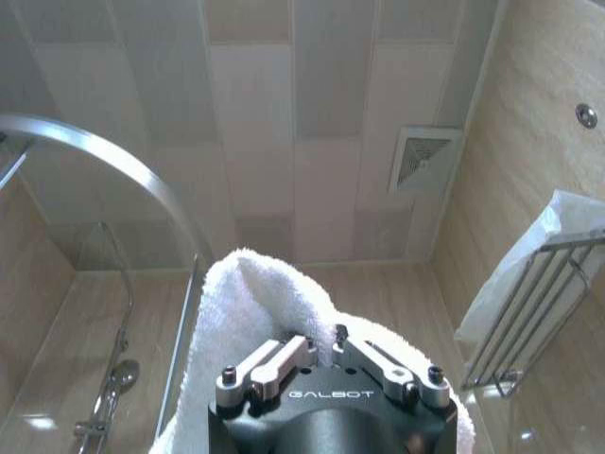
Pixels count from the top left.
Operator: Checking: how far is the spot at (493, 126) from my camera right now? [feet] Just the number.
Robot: 3.7
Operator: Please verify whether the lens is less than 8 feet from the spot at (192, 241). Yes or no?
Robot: yes
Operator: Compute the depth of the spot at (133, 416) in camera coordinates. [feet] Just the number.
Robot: 4.1
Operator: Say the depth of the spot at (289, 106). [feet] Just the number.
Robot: 3.9
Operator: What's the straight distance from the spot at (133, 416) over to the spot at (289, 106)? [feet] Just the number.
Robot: 3.7
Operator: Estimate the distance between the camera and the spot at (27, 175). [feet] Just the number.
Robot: 4.2
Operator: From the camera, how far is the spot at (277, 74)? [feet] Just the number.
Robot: 3.7
